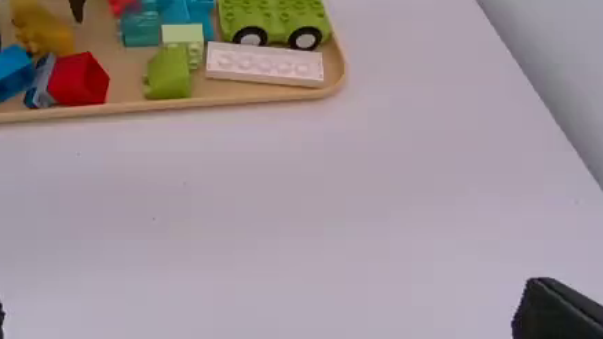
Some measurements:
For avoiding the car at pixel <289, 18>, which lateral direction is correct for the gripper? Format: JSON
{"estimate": "left"}

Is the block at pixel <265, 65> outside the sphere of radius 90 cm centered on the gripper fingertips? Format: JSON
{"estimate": false}

